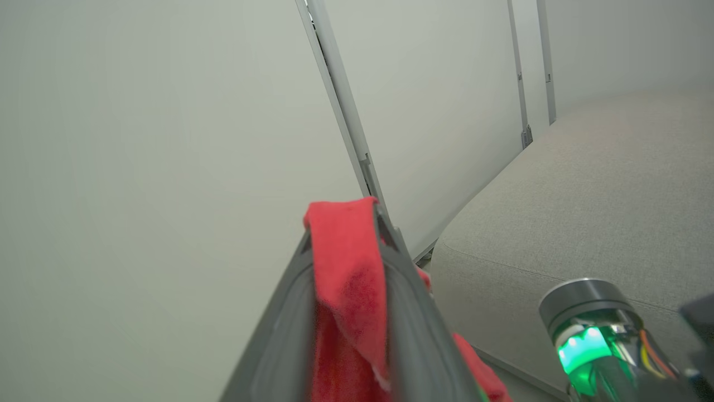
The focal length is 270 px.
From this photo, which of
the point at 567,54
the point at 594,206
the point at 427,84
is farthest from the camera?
the point at 567,54

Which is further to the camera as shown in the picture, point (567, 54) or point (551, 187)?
point (567, 54)

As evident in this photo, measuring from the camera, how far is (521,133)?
4.431 ft

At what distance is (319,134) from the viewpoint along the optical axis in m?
0.671

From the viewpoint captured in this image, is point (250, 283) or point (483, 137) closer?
point (250, 283)

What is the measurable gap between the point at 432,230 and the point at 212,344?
75.7cm

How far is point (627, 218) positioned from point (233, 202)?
2.340 feet

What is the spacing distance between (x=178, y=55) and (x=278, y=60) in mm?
190

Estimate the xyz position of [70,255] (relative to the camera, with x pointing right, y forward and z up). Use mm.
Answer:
(-452, 408, -100)

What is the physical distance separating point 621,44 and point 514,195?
81.0cm

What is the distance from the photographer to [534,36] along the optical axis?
1.092 meters

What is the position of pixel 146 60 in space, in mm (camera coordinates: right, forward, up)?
(-352, 444, 221)

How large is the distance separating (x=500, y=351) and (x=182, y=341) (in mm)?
624

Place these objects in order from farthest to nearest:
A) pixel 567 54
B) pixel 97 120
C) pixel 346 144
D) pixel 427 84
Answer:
pixel 567 54
pixel 427 84
pixel 346 144
pixel 97 120

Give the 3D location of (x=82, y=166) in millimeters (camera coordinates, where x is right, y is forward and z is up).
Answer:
(-429, 408, 41)

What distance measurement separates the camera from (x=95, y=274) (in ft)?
1.410

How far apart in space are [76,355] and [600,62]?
165.6cm

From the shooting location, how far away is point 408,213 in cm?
91.7

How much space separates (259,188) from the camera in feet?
1.932

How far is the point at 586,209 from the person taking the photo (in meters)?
0.495

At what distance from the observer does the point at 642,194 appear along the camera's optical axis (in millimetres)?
471

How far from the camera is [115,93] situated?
1.390 ft

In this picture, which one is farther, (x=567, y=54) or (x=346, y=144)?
(x=567, y=54)
